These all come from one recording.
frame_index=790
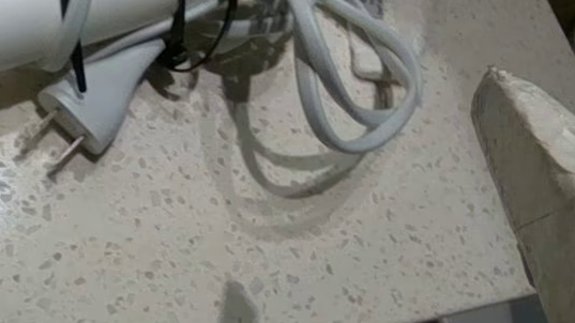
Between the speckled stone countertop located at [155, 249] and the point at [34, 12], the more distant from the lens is the speckled stone countertop located at [155, 249].
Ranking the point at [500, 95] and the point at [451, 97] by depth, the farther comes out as the point at [451, 97].
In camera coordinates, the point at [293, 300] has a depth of 26.7 cm.
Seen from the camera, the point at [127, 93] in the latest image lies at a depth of 24.3 cm.
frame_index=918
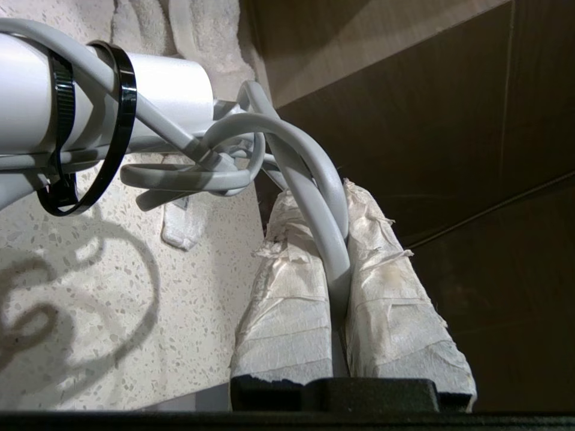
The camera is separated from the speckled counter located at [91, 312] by 22.4 cm.
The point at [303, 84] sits 44.4 cm from the camera.
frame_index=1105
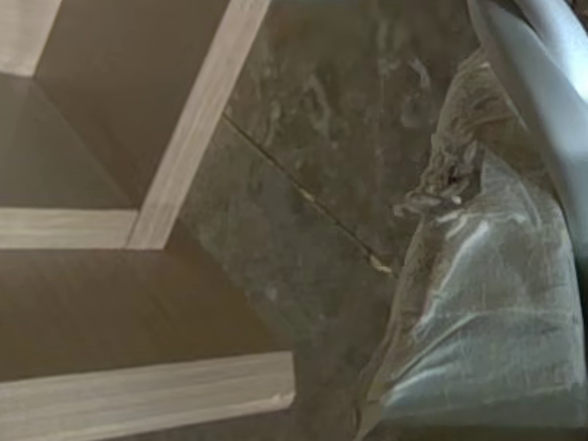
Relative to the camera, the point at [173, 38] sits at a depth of 42.0 cm.
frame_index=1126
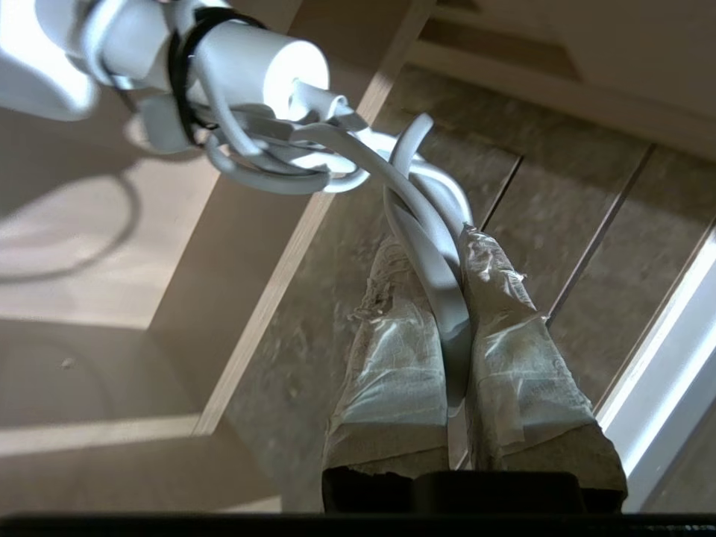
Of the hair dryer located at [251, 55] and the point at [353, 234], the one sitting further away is the point at [353, 234].
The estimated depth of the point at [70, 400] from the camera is 34.6 cm.
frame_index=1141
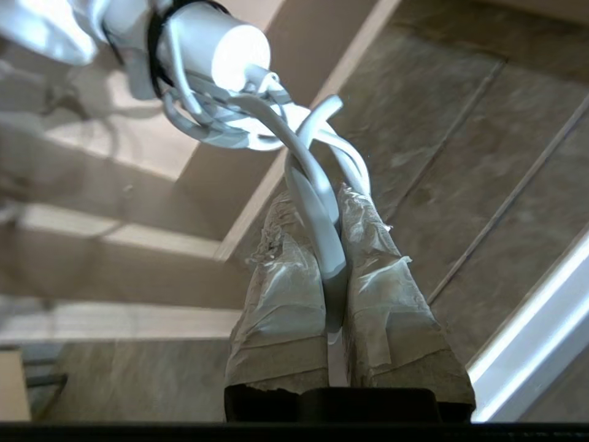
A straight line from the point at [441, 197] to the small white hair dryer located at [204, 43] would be 27.4 cm long.
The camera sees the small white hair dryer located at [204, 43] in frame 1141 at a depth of 20.7 cm.
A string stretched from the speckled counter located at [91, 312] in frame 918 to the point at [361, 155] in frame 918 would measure 49.2 cm.
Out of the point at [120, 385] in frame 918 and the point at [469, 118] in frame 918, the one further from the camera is the point at [469, 118] in frame 918.
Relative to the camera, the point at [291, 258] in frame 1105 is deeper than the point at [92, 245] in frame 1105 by 11.7 cm.
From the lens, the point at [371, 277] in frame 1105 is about 49.5 cm away.
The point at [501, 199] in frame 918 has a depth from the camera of 103.5 cm.
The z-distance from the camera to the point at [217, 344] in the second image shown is 31.2 cm.
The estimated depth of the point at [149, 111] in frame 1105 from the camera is 43.0 cm.
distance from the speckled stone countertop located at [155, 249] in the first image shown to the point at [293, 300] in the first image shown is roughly 5.7 cm
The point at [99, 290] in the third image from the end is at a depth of 40.2 cm.
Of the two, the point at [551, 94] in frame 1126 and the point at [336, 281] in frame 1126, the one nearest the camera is the point at [551, 94] in frame 1126.
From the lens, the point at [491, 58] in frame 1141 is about 39.0 cm away.
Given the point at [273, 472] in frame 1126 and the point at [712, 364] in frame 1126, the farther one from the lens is the point at [273, 472] in frame 1126.
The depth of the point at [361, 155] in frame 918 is 63.0 cm.
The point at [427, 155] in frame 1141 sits 41.1 cm from the camera.
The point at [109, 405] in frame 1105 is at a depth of 35.9 cm.
